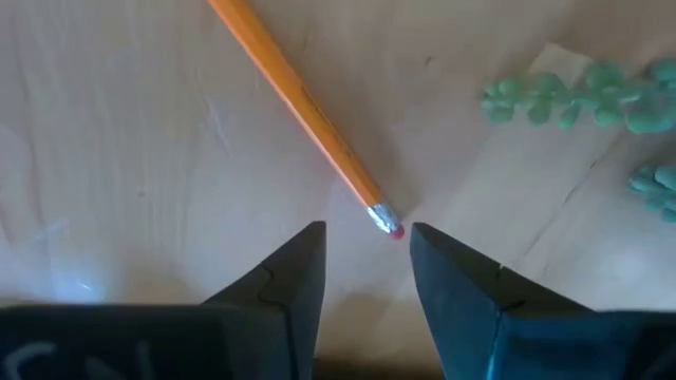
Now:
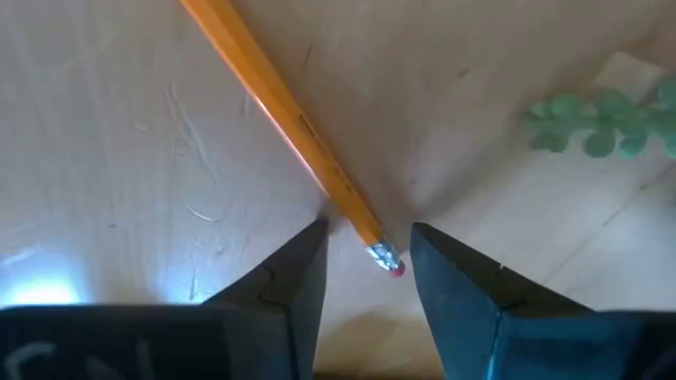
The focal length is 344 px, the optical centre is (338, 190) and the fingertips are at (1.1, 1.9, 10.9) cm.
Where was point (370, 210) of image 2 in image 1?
[368, 174]
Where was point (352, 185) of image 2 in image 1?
[350, 150]
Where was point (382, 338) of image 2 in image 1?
[376, 319]
